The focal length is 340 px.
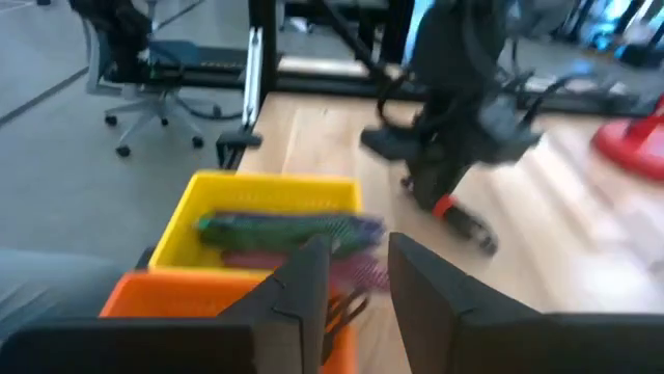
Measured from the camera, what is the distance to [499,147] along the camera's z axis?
11.29 inches

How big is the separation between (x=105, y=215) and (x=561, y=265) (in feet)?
5.553

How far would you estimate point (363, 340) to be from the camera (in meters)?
0.272

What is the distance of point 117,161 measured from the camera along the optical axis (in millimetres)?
1795

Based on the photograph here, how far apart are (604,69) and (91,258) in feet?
15.104

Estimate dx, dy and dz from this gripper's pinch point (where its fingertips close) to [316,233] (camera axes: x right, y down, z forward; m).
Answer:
(-0.019, 0.013, 0.129)

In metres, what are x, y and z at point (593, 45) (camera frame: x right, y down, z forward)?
(3.200, -1.738, 4.008)

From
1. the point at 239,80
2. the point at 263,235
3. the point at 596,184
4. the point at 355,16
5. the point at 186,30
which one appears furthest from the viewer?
the point at 186,30

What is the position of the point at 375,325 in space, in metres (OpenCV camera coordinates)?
(0.039, 0.115, 0.282)

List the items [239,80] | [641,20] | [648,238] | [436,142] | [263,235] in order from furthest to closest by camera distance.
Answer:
[641,20]
[239,80]
[648,238]
[436,142]
[263,235]

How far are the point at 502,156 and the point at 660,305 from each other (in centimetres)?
21.3

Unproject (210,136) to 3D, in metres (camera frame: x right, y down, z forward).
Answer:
(-0.725, -0.321, 2.041)

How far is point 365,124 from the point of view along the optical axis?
0.546 metres

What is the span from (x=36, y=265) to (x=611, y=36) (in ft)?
17.693

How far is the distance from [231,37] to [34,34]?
1.849 m

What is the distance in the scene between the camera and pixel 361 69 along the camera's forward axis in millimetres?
672

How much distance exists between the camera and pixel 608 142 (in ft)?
1.669

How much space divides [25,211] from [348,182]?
180.2cm

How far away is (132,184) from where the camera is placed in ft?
5.468

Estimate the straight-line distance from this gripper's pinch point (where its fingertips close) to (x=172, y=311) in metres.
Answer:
0.188

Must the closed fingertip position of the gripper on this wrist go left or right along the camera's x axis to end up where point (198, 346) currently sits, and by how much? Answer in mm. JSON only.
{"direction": "left", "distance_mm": 24}

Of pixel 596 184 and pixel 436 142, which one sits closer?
pixel 436 142

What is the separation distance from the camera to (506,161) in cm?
29.9

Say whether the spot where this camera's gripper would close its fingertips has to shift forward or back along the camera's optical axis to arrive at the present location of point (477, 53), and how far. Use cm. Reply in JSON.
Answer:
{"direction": "forward", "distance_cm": 12.3}

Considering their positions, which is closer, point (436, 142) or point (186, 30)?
point (436, 142)

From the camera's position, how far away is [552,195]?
1.418ft

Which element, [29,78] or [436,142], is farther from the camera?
[29,78]
